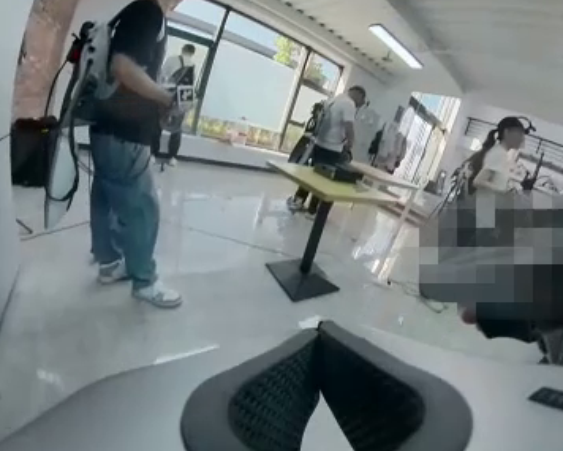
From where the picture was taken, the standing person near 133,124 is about 0.8 m away.
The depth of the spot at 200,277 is 1.4 m.
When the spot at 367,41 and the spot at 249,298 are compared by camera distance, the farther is the spot at 367,41.
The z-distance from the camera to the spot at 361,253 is 2.2 m.
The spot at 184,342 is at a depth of 1.0 m.
